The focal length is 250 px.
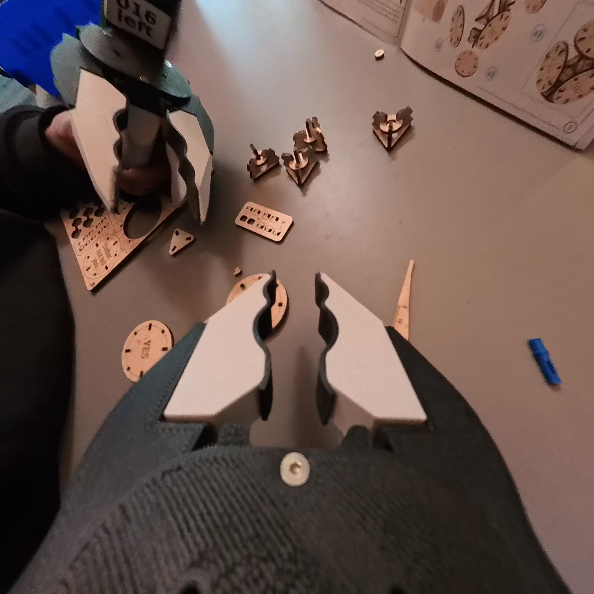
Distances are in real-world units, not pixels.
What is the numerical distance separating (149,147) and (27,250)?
0.190m

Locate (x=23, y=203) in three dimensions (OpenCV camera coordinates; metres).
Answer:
(-0.323, -0.110, 0.294)

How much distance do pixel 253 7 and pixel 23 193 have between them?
1.241ft

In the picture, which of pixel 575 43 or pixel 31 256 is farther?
pixel 31 256

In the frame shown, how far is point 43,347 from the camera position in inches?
8.94

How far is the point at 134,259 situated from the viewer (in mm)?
259

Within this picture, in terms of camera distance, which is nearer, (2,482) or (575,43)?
(575,43)

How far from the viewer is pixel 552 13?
0.144m

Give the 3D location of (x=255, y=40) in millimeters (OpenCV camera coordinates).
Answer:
(-52, -322, 313)

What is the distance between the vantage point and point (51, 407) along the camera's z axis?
0.214 m

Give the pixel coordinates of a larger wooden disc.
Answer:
[279,305]

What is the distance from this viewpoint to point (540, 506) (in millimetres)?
120

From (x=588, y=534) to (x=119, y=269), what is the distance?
1.232 feet

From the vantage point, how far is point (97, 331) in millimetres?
243

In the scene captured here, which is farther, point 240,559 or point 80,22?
point 80,22

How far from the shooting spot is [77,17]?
0.353m

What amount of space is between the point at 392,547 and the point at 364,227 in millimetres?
182

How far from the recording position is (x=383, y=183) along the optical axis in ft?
0.652
